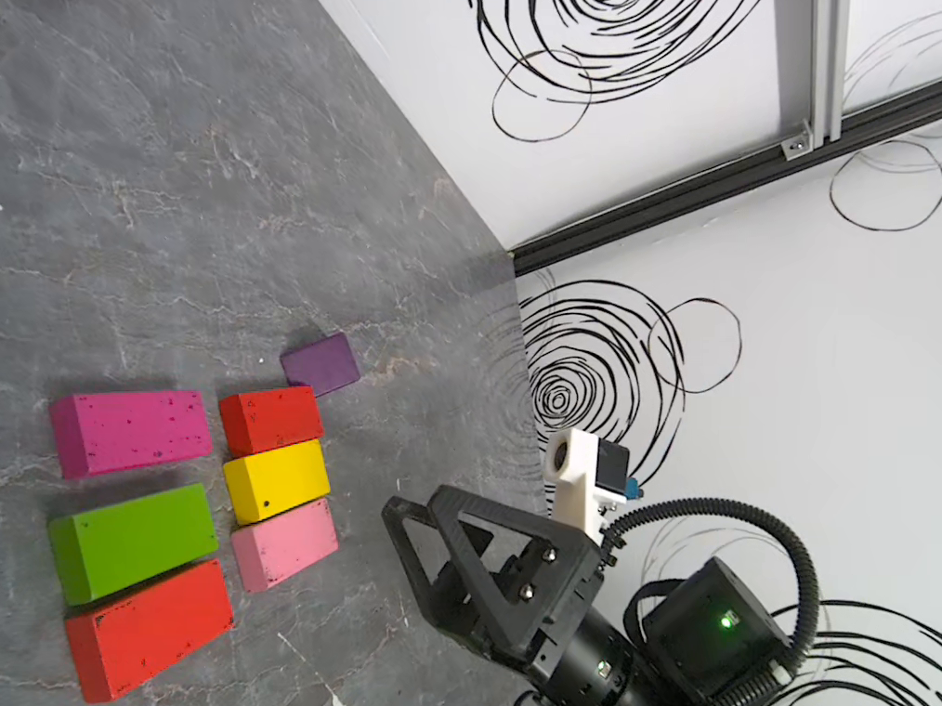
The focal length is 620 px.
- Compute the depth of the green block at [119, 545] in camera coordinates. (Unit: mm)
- About 233 millimetres.
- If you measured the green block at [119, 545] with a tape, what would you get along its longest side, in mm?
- Estimated 59 millimetres.
